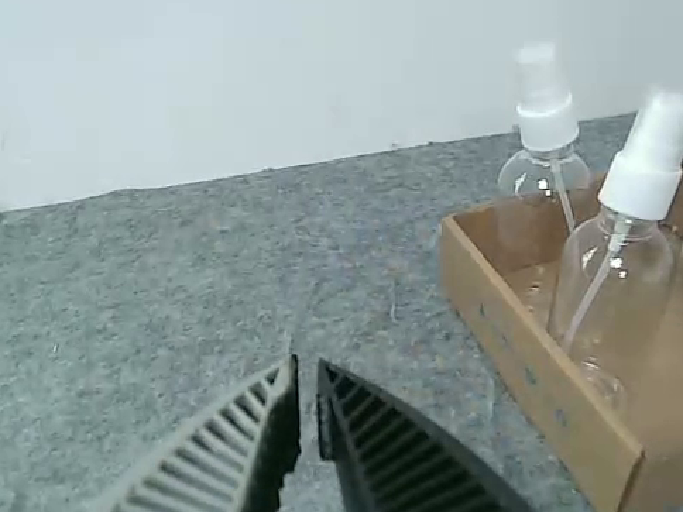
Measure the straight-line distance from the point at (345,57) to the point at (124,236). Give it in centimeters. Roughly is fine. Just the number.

20

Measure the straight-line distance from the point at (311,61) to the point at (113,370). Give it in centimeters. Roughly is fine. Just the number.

25

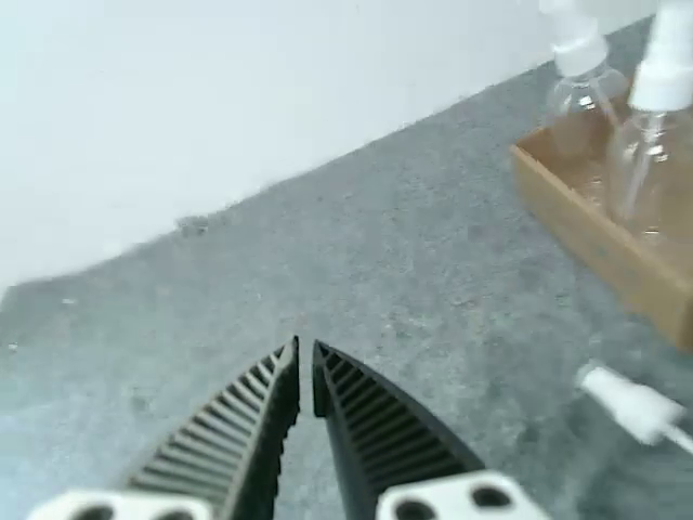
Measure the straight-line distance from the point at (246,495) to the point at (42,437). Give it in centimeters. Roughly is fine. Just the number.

44

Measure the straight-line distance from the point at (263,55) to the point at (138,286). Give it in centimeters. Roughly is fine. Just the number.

26

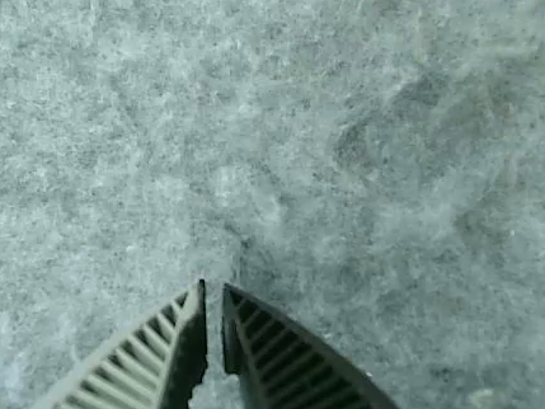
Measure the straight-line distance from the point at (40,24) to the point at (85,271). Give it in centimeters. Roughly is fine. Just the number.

7

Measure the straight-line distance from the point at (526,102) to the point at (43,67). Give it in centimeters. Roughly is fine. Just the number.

13

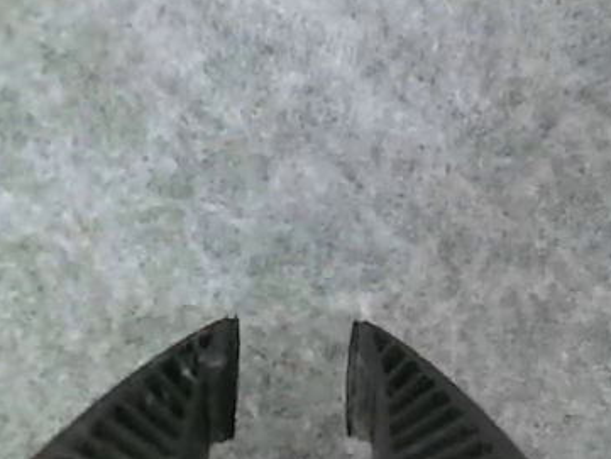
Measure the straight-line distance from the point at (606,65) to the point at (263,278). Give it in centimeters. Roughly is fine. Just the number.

9

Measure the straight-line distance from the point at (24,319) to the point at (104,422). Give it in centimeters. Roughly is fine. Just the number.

6

